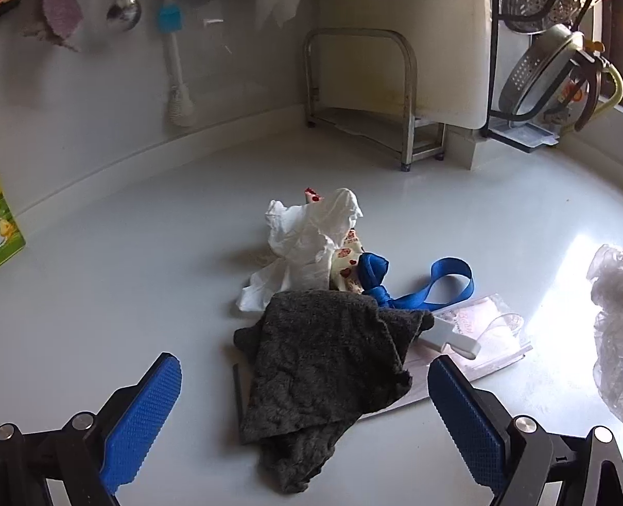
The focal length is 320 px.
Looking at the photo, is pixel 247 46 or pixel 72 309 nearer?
pixel 72 309

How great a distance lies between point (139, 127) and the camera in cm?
36.6

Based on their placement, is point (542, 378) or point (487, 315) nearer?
point (542, 378)

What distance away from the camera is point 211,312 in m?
0.215

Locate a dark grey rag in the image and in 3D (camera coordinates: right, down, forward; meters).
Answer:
(326, 367), at (0.007, 0.056, 0.148)

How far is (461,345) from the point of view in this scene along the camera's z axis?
162 mm

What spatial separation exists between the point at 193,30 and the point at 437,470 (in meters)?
0.511

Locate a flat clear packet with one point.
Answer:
(485, 342)

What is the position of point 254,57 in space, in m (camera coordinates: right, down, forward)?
(-0.082, -0.289, 0.396)

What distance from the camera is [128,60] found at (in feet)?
1.001

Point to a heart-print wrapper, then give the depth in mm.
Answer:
[349, 259], 201 mm

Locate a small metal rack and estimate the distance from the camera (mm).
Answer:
[367, 94], 367 mm

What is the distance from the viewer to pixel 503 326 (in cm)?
18.9

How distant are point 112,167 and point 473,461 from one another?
1.568 ft

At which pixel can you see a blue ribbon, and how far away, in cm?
(432,288), 22.2 cm

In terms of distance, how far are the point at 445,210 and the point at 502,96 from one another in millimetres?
187

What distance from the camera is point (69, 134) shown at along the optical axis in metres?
0.308

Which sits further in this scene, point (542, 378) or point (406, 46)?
point (406, 46)

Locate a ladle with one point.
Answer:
[122, 7]

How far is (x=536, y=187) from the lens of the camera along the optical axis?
338mm

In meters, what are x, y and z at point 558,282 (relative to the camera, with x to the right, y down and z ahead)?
(0.218, 0.023, 0.214)

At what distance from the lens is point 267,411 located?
0.445ft

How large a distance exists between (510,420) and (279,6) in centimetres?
43.5
